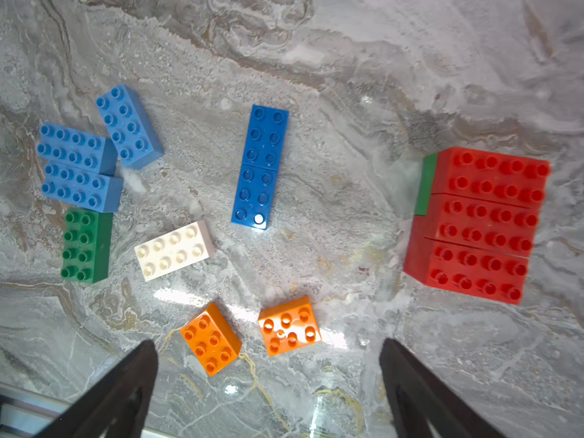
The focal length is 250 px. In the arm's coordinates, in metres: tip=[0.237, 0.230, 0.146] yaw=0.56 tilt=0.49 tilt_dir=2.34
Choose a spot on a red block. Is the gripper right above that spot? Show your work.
Red block: at (503, 178)
Going straight down, the gripper lands at: (283, 275)
Offset right in the image ≈ 0.157 m
Offset up in the image ≈ 0.077 m
Image right, in the arm's axes = (cos(yaw), sin(yaw)) = (cos(0.56), sin(0.56)) = (0.847, 0.531)
Image up, in the arm's axes = (-sin(yaw), cos(yaw)) = (-0.531, 0.847)
Move = offset right × image right + offset up × image up = 0.157 × (0.847, 0.531) + 0.077 × (-0.531, 0.847) = (0.092, 0.149) m
Target = tip + move = (0.237, 0.230) + (0.092, 0.149) = (0.329, 0.379) m
Distance to move = √(0.092² + 0.149²) = 0.175 m
Lined up (within 0.02 m)? 0.175 ≥ 0.02, so no
